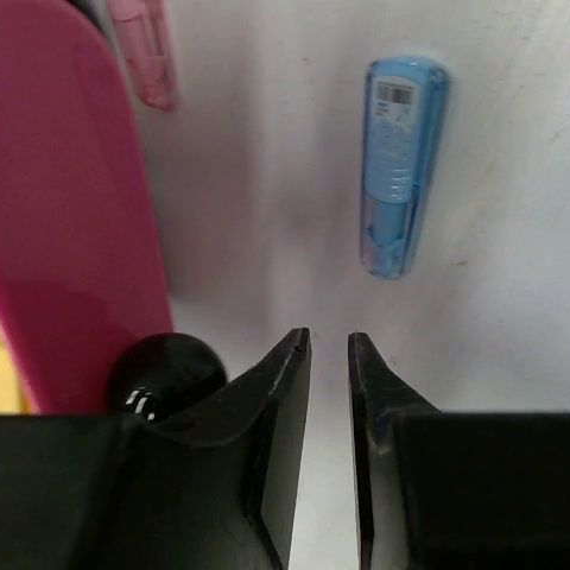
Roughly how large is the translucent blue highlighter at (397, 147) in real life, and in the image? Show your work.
Real span ~ 8.4 cm
Opposite edges: (379, 276), (411, 57)
Apparent span = sqrt((411 - 379)**2 + (276 - 57)**2) = 221 px
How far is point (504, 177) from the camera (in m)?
0.162
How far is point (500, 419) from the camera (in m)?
0.034
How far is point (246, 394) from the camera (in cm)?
9.1
